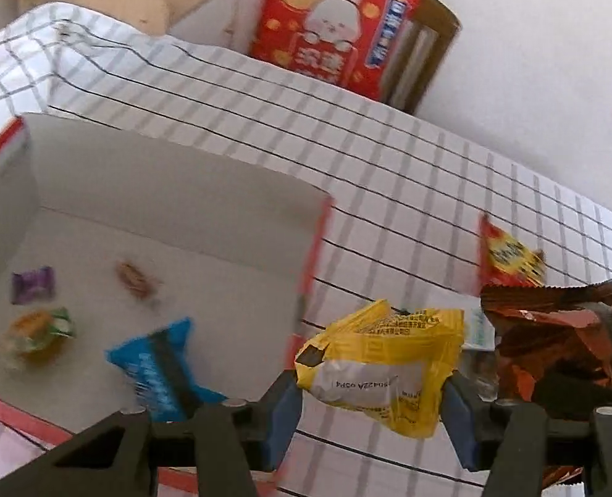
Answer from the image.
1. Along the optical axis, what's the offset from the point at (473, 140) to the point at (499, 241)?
Estimated -0.848 m.
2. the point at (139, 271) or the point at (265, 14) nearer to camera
I'd say the point at (139, 271).
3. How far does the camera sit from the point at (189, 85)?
Its depth is about 0.572 m.
